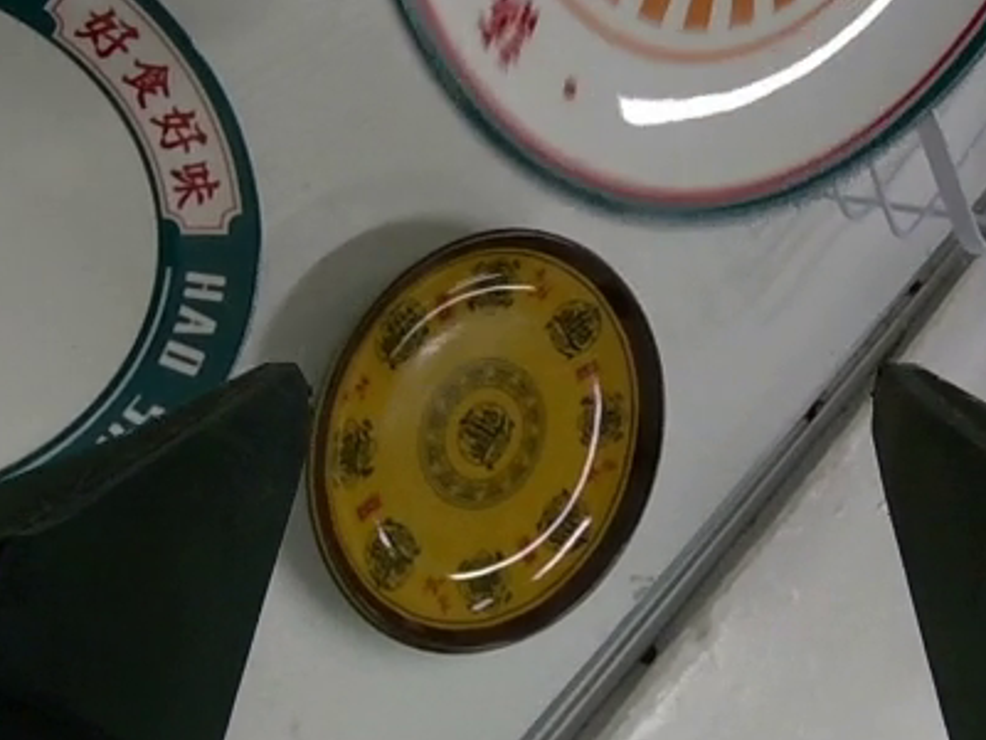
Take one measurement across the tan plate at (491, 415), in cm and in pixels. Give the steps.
Actual span: about 14.8 cm
Edge pixels: (486, 235), (486, 647)
Apparent span = 647 - 235 = 412 px
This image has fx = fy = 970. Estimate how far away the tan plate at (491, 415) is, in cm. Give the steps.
Distance from the camera = focal length * actual span / apparent span = 970 * 14.8 / 412 = 34.8 cm
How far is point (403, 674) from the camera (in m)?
0.343
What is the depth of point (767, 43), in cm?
20.9
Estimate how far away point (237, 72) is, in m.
0.296
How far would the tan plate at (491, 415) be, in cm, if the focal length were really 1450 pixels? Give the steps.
Distance from the camera = focal length * actual span / apparent span = 1450 * 14.8 / 412 = 52.1 cm
